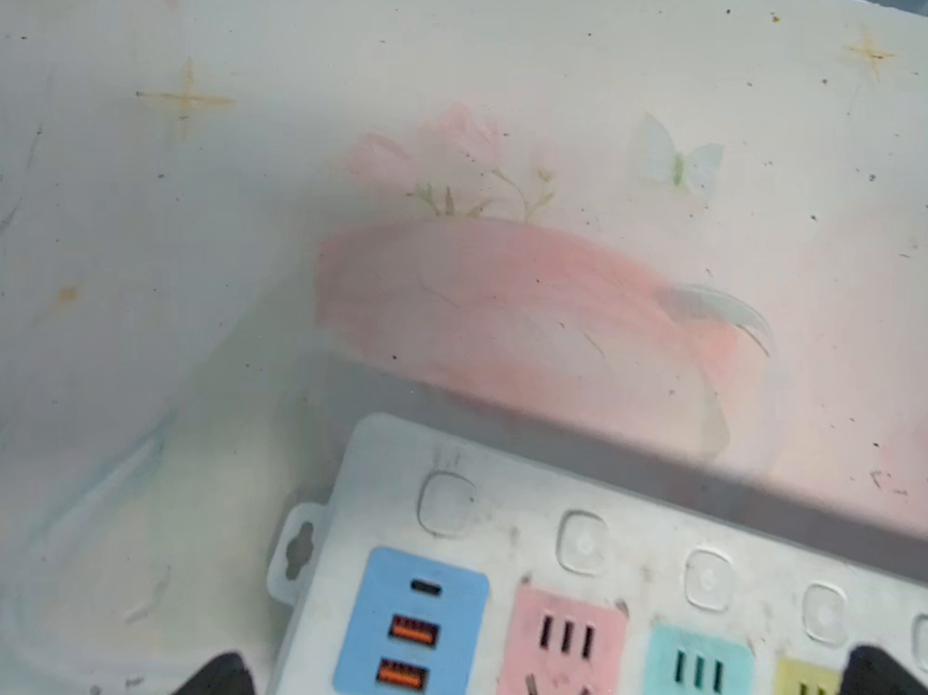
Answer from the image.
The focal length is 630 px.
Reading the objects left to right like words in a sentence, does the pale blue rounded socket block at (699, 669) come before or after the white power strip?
After.
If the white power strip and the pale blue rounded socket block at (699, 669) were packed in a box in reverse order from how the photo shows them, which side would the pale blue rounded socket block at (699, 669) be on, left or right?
Left.
